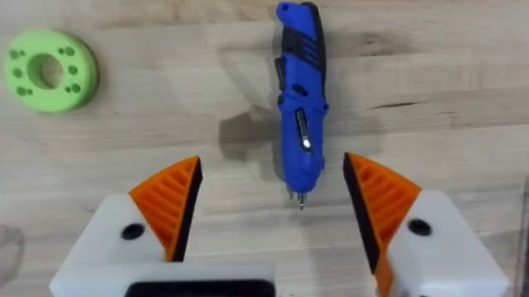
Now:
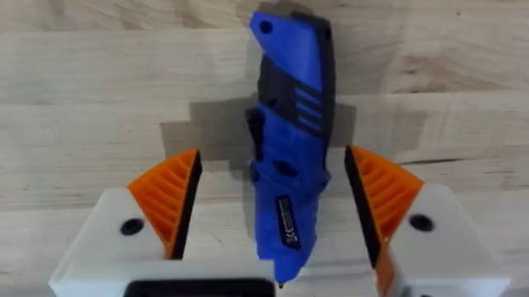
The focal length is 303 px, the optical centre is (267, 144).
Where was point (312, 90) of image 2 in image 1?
[311, 39]
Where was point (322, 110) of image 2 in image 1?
[318, 52]
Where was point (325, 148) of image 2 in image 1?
[323, 80]
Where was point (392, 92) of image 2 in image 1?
[360, 56]
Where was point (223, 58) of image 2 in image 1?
[259, 37]
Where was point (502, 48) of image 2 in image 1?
[420, 27]
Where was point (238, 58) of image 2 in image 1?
[267, 37]
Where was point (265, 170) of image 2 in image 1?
[287, 94]
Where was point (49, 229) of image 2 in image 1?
[132, 168]
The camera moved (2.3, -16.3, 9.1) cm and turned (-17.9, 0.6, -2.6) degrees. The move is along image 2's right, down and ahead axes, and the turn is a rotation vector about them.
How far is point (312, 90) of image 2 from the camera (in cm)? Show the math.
Same point in image 1: (311, 39)
Lens distortion: small
Corrected for the turn = (311, 39) rotated by (17.9, -0.6, 2.6) degrees = (323, -81)
Parallax in y = -81 - 90 = -171 px
Pixels from centre = -81 - 144 = -225 px
Depth = (focal length * move down - pixels from centre * move ahead) / parallax = (303 * (-16.3) - (-225) * 9.1) / (-171) = (-4938.9 - (-2047.5)) / (-171) = -2891.4 / (-171) = 16.9 cm
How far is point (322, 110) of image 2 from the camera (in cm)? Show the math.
Same point in image 1: (318, 52)
Lens distortion: small
Corrected for the turn = (318, 52) rotated by (17.9, -0.6, 2.6) degrees = (330, -63)
Parallax in y = -63 - 110 = -173 px
Pixels from centre = -63 - 144 = -207 px
Depth = (focal length * move down - pixels from centre * move ahead) / parallax = (303 * (-16.3) - (-207) * 9.1) / (-173) = (-4938.9 - (-1883.7)) / (-173) = -3055.2 / (-173) = 17.7 cm
